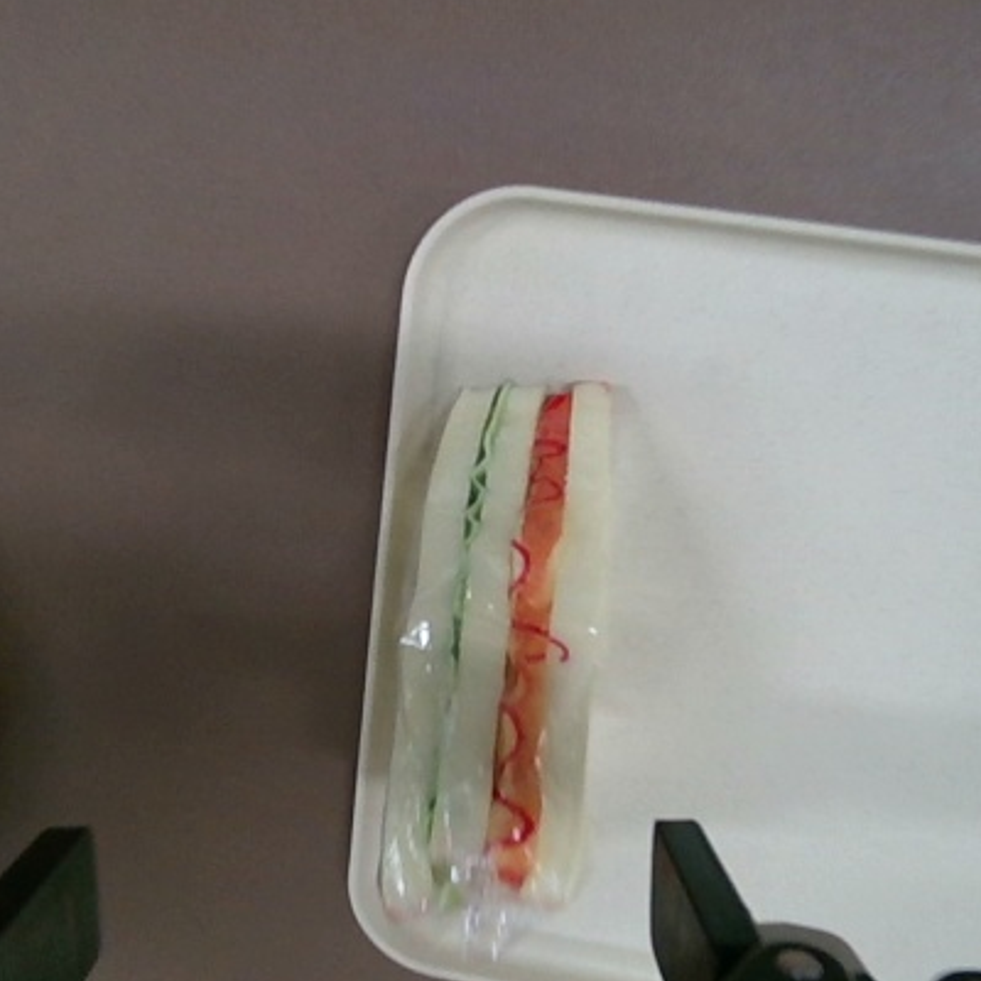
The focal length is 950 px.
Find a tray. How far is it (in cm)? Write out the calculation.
Pixel: (945, 572)
Edges: (808, 924), (896, 235)
Size in the image = sqrt((896 - 808)**2 + (924 - 235)**2) = 695 px
Actual size ~ 22.2 cm
Distance from the camera = focal length * actual size / size in the image = 950 * 22.2 / 695 = 30.3 cm
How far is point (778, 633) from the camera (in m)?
0.297
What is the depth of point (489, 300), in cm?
28.3
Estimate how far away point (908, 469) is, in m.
0.279
